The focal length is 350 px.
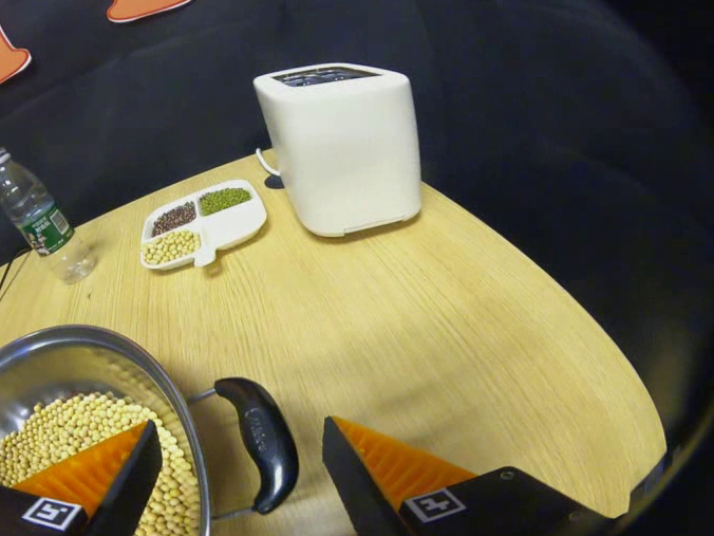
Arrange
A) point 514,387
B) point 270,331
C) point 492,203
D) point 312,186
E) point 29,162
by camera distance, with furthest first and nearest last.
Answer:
point 492,203 > point 29,162 > point 312,186 > point 270,331 > point 514,387

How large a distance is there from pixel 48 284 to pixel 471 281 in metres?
0.507

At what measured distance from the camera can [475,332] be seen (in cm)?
23.1

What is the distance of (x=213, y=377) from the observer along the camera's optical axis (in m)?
0.214

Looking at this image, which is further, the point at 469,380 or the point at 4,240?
the point at 4,240

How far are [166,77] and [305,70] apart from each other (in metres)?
0.292

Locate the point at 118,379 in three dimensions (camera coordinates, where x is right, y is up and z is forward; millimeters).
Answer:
(-160, -91, 183)

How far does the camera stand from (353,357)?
22.4 cm

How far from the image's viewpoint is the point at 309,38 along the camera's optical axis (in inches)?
19.62

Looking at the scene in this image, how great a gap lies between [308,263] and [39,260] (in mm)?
465

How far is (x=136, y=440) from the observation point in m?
0.099

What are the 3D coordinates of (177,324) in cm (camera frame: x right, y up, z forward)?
(-15.0, -5.5, 25.6)

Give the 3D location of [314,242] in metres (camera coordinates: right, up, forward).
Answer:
(-0.041, 0.028, 0.327)

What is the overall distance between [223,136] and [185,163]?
0.092 m

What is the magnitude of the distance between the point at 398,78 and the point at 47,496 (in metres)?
0.340

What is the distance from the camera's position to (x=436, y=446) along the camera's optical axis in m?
0.170

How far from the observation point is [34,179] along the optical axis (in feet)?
0.792

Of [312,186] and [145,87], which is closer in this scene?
[312,186]

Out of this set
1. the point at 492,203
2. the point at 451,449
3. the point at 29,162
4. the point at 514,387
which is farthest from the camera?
the point at 492,203

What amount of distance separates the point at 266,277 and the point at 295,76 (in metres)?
0.241

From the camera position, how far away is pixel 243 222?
33.8cm

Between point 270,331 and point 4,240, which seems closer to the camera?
point 270,331

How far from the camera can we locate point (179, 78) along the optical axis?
0.445 m
